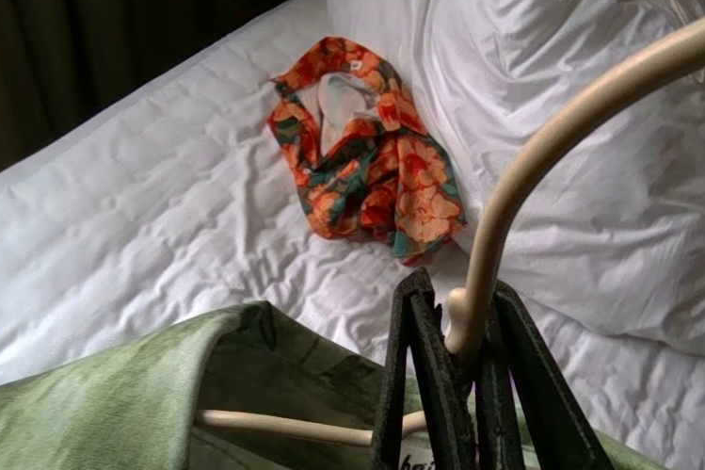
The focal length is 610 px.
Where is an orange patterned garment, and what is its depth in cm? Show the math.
Position in the image: (377, 192)
Edges: (299, 192), (419, 121)
Apparent span = √((419 − 299)² + (192 − 121)²) = 139 px
True span ≈ 22.2 cm
Distance from the camera = focal length × true span ÷ apparent span = 610 × 22.2 ÷ 139 = 97.4 cm
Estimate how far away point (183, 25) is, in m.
1.767
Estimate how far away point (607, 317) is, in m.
0.934
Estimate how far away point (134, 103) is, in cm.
97.4
